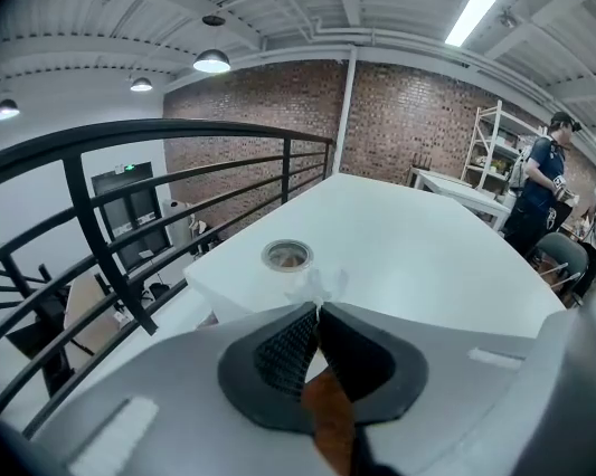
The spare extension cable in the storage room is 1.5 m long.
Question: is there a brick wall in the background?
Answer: Yes, there is.

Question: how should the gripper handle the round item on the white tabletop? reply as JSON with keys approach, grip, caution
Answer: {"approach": "come in slowly from above with the jaws open", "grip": "close gently on the rim or sides, if it turns out to be a loose object", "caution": "check first that it isn't fixed into the table, and keep clear of the railing"}

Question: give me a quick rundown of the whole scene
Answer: A wide-angle view from a gripper over a white tabletop in an industrial-style room with exposed ceiling pipes. A black railing runs along the left, with a dark door beyond it. Someone in dark clothes and a cap stands on the right near white shelving.

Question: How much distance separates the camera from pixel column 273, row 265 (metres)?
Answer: Approximately 0.21 meters

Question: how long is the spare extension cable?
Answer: The spare extension cable is 1.5 m long.

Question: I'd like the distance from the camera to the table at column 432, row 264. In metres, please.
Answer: Approximately 0.22 meters

